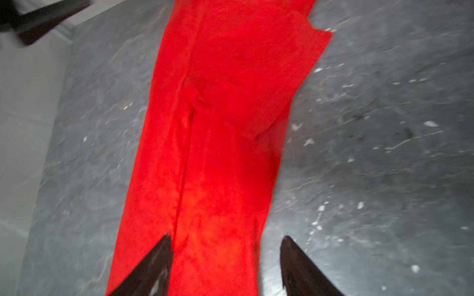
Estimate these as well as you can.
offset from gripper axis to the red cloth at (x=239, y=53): 2 centimetres right and 9 centimetres up
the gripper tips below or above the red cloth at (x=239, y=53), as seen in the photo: below
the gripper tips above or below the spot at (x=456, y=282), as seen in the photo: above
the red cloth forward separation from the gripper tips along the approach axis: 22 centimetres
